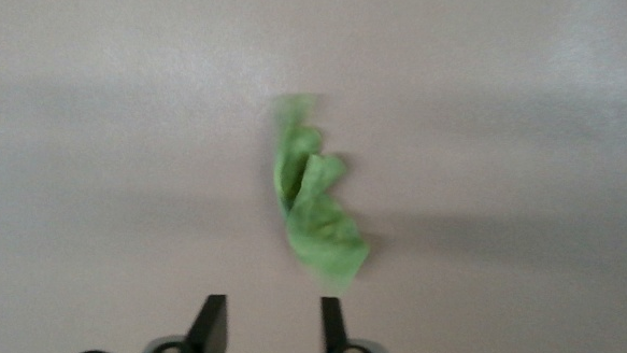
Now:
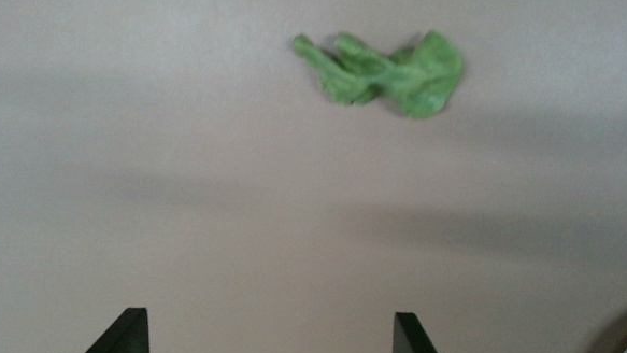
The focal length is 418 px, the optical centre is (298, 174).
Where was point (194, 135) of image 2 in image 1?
[140, 253]
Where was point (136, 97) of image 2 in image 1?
[77, 214]
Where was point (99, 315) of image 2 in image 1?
out of view
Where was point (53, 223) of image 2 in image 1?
out of view
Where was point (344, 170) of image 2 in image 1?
[304, 292]
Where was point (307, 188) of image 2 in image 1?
[265, 311]
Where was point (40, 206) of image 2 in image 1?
out of view
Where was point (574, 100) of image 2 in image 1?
[557, 217]
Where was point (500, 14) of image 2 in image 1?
[467, 125]
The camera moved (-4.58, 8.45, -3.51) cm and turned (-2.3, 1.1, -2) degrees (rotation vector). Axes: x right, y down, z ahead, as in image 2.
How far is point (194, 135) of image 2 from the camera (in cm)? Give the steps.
Same point in image 1: (140, 253)
Lens distortion: small
With the camera's turn undone = (140, 253) rotated by (2.3, -1.1, 2) degrees = (129, 231)
Disparity in y = 231 - 135 = 96 px
Pixels from centre = 231 - 174 = 57 px
Depth = (focal length · move down - pixels from centre · move ahead) / disparity = (418 · 8.45 - 57 · (-3.51)) / 96 = (3532.1 - (-200.07)) / 96 = 3732.17 / 96 = 38.9 cm
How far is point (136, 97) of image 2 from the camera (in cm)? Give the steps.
Same point in image 1: (77, 214)
Lens distortion: small
With the camera's turn undone = (77, 214) rotated by (2.3, -1.1, 2) degrees = (66, 190)
Disparity in y = 190 - 97 = 93 px
Pixels from centre = 190 - 174 = 16 px
Depth = (focal length · move down - pixels from centre · move ahead) / disparity = (418 · 8.45 - 16 · (-3.51)) / 93 = (3532.1 - (-56.16)) / 93 = 3588.26 / 93 = 38.6 cm
